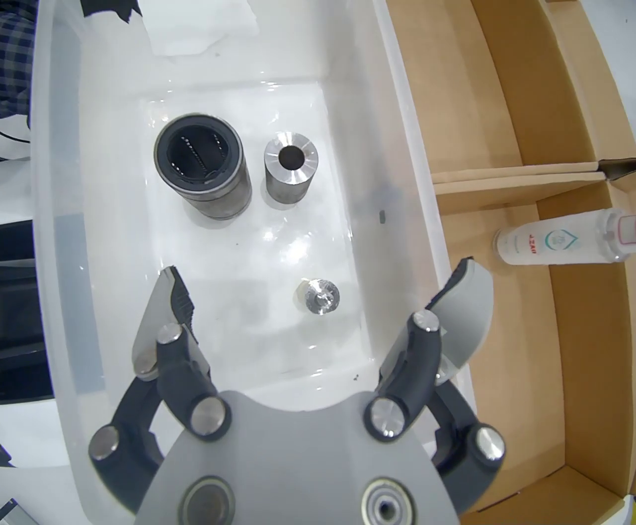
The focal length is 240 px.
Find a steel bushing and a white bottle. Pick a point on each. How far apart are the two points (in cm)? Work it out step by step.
Steel bushing: pixel (289, 171), depth ~ 16.2 cm
White bottle: pixel (561, 243), depth ~ 17.5 cm
Difference across the image ~ 22.1 cm
Depth difference = 17.5 - 16.2 = 1.3 cm
Distance = sqrt(difference across the image**2 + depth difference**2) = sqrt(22.1**2 + 1.3**2) = 22.1 cm
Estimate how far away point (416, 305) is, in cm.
14.5
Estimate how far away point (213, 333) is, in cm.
19.7
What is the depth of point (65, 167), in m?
0.11
